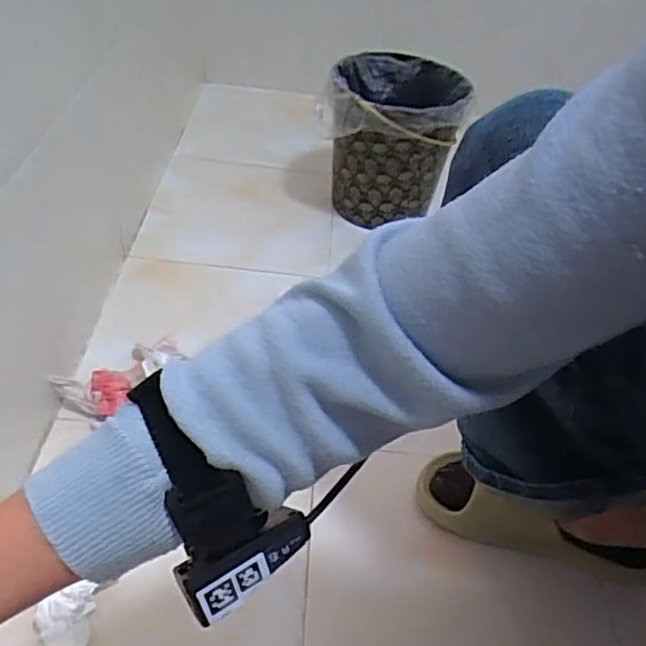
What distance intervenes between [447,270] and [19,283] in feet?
1.742

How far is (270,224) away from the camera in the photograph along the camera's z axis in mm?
1135

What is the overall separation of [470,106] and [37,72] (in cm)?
73.4

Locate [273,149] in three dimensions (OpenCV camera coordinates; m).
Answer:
(-0.107, -0.377, 1.370)

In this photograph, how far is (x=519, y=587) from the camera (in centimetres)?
64.4

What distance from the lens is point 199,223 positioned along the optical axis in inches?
42.82

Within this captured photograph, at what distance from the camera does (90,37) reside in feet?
3.448

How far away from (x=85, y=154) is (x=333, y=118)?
43.9 centimetres

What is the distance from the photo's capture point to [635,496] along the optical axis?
1.855 feet

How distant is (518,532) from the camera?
2.199 ft

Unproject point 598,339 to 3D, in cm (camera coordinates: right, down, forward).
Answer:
(12.3, 0.7, 28.2)

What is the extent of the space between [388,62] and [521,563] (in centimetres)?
81.8

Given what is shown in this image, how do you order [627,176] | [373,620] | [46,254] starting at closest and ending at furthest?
[627,176] → [373,620] → [46,254]

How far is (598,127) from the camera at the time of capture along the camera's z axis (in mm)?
230

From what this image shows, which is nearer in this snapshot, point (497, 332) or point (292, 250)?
point (497, 332)

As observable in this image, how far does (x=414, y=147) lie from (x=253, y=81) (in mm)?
780

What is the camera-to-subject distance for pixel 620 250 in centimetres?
23.2

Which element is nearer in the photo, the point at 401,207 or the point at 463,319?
the point at 463,319

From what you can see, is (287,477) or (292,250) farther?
(292,250)

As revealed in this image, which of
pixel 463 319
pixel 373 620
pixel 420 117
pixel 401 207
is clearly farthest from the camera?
pixel 401 207

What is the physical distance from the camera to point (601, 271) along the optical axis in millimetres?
240

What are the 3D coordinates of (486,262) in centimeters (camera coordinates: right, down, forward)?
(6.6, -2.4, 25.3)

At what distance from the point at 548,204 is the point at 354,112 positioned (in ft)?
2.553
